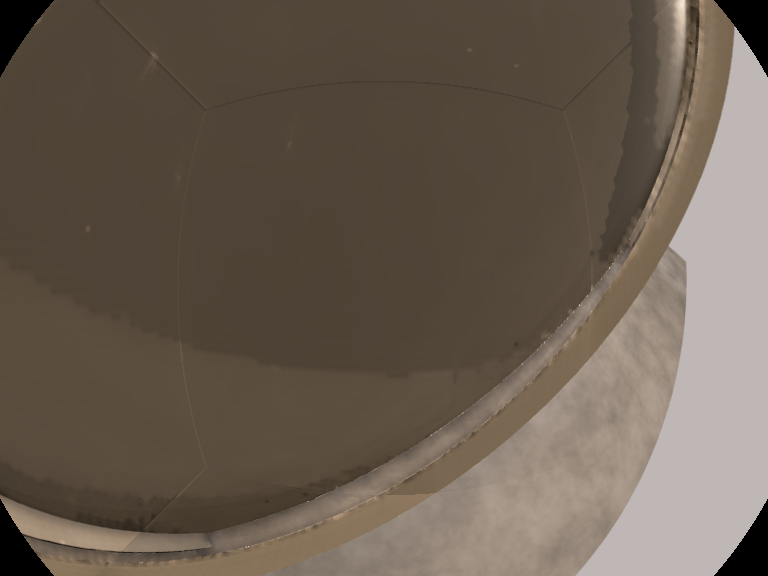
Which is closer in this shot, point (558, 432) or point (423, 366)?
point (423, 366)

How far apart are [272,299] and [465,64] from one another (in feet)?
0.441

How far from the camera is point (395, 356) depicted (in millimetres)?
215

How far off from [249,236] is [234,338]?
0.177ft

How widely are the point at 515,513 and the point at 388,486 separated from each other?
48.1 centimetres

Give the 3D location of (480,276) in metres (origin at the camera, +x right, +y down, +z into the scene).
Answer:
(0.080, -0.010, 0.209)

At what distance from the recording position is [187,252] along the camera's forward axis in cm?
7.4

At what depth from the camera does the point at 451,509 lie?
2.138 feet

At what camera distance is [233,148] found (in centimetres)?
6.4

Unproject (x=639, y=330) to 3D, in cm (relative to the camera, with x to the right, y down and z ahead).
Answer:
(169.3, 28.2, 114.8)

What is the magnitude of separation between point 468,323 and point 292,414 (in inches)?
7.49

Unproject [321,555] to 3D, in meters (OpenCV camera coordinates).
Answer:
(-0.203, 0.869, 0.523)

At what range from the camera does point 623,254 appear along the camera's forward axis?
175.4cm

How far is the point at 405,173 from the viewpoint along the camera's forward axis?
0.106 meters

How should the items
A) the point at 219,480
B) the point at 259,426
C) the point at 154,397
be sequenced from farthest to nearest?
1. the point at 219,480
2. the point at 259,426
3. the point at 154,397

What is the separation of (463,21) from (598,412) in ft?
4.634

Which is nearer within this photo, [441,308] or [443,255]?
[443,255]

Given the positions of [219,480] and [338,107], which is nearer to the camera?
[338,107]

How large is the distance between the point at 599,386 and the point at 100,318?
153.8 cm

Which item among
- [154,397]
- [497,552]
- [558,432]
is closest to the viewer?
[154,397]

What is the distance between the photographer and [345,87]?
69mm

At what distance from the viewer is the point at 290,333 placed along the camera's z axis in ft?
0.425

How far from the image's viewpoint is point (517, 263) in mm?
240
